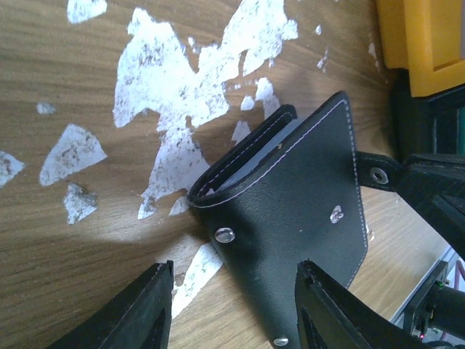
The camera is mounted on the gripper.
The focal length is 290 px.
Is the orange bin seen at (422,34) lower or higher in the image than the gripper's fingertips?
In the image, the orange bin seen at (422,34) appears higher than the gripper's fingertips.

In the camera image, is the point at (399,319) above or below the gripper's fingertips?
In the camera image, the point at (399,319) is below the gripper's fingertips.

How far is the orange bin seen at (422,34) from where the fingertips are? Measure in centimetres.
Around 16.3cm, I'd say.

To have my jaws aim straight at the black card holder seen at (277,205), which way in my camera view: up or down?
That's a move up.

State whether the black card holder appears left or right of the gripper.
From what I can see, right.

